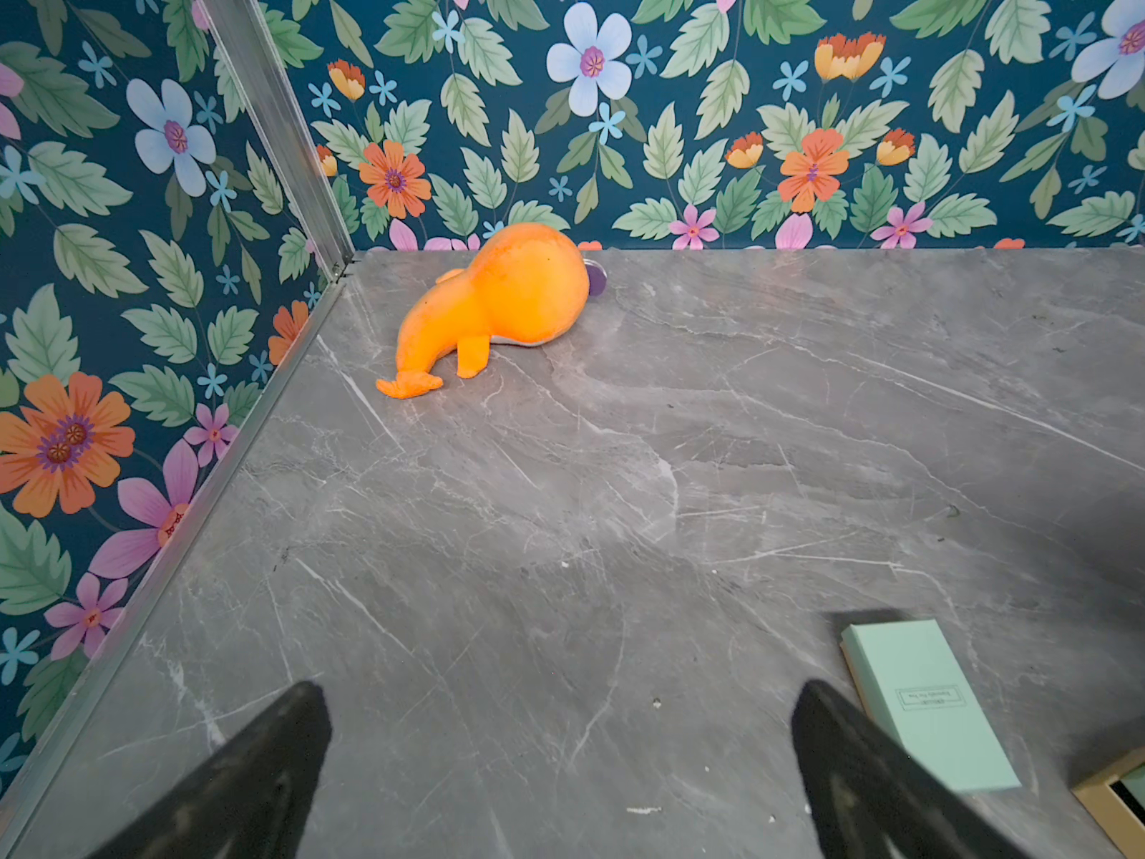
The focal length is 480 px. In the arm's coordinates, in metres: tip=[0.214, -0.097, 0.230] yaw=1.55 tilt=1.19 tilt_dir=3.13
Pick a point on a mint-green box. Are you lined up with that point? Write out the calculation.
Mint-green box: at (917, 696)
Where the gripper would land, going straight down: (583, 819)
Error right in the image ≈ 0.185 m
Error up in the image ≈ 0.047 m
Image right, in the arm's axes = (cos(yaw), sin(yaw)) = (cos(1.55), sin(1.55)) = (0.021, 1.000)
Image up, in the arm's axes = (-sin(yaw), cos(yaw)) = (-1.000, 0.021)
Move = error right × image right + error up × image up = 0.185 × (0.021, 1.000) + 0.047 × (-1.000, 0.021) = (-0.043, 0.186) m
Target = tip + move = (0.214, -0.097) + (-0.043, 0.186) = (0.171, 0.089) m
Distance to move = √((-0.043)² + 0.186²) = 0.191 m
Lined up (within 0.02 m)? 0.191 ≥ 0.02, so no
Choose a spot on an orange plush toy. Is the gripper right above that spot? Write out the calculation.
Orange plush toy: at (517, 296)
Where the gripper would land, going straight down: (583, 819)
Error right in the image ≈ -0.052 m
Error up in the image ≈ 0.351 m
Image right, in the arm's axes = (cos(yaw), sin(yaw)) = (cos(1.55), sin(1.55)) = (0.021, 1.000)
Image up, in the arm's axes = (-sin(yaw), cos(yaw)) = (-1.000, 0.021)
Move = error right × image right + error up × image up = -0.052 × (0.021, 1.000) + 0.351 × (-1.000, 0.021) = (-0.352, -0.045) m
Target = tip + move = (0.214, -0.097) + (-0.352, -0.045) = (-0.138, -0.142) m
Distance to move = √((-0.352)² + (-0.045)²) = 0.355 m
Lined up (within 0.02 m)? 0.355 ≥ 0.02, so no
